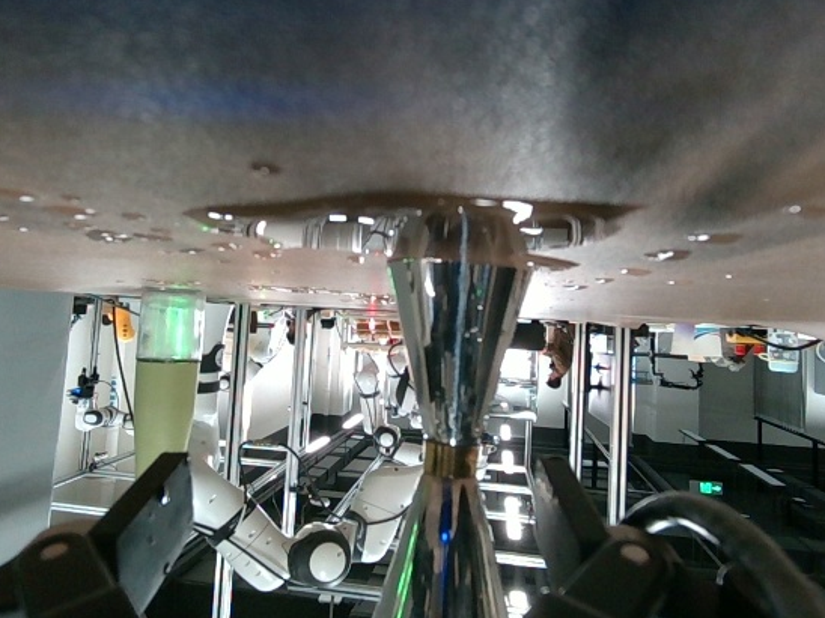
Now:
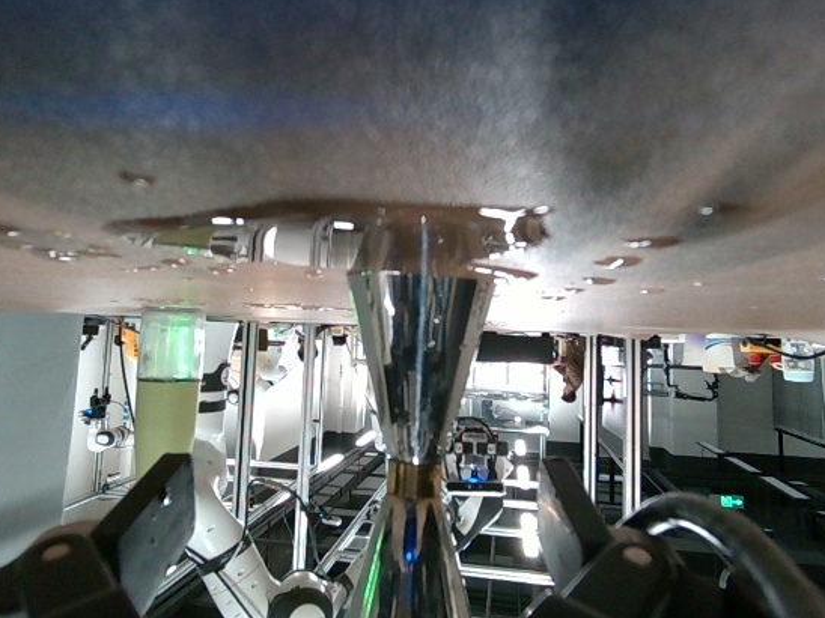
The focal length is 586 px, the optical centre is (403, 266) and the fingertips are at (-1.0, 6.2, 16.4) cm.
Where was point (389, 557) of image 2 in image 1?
[424, 538]
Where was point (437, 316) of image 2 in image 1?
[478, 302]
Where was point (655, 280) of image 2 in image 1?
[690, 272]
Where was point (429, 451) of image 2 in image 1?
[466, 433]
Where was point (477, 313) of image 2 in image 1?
[516, 300]
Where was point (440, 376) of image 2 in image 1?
[478, 360]
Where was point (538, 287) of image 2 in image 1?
[568, 276]
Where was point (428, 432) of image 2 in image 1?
[467, 414]
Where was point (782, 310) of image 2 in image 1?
[791, 302]
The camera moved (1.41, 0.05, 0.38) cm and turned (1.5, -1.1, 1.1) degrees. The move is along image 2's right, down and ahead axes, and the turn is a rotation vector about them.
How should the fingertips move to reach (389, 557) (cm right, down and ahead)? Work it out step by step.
Same point in image 1: (424, 538)
Lens distortion: small
Without the rotation = (424, 538) rotated by (-1.5, 1.1, -1.1) degrees = (441, 557)
Disparity in x = 441 − 389 = 52 px
Pixels from centre = 441 − 403 = 38 px
Depth = (focal length × move right − pixels from centre × move ahead) / disparity = (586 × 1.41 − 38 × 0.38) / 52 = (826.26 − 14.44) / 52 = 811.82 / 52 = 15.6 cm
Right of the camera = (x − centre x) × depth / focal length = (389 − 403) × 15.6 / 586 = -0.4 cm
Down from the camera = (y − centre y) × depth / focal length = (557 − 266) × 15.6 / 586 = 7.7 cm
From the fingertips = (right, down, depth) − fingertips = (-0.4, 7.7, 15.6) − (-1.0, 6.2, 16.4) = (0.6, 1.5, -0.8) cm
Is that point where the fingertips would close? maybe
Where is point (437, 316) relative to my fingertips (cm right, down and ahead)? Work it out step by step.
Same point in image 1: (478, 302)
Lens distortion: small
Without the rotation = (478, 302) rotated by (-1.5, 1.1, -1.1) degrees = (490, 316)
Disparity in x = 490 − 437 = 53 px
Pixels from centre = 490 − 403 = 87 px
Depth = (focal length × move right − pixels from centre × move ahead) / disparity = (586 × 1.41 − 87 × 0.38) / 53 = (826.26 − 33.06) / 53 = 793.2 / 53 = 15.0 cm
Right of the camera = (x − centre x) × depth / focal length = (437 − 403) × 15.0 / 586 = 0.9 cm
Down from the camera = (y − centre y) × depth / focal length = (316 − 266) × 15.0 / 586 = 1.3 cm
From the fingertips = (right, down, depth) − fingertips = (0.9, 1.3, 15.0) − (-1.0, 6.2, 16.4) = (1.9, -4.9, -1.4) cm
Is that point where the fingertips would close? no
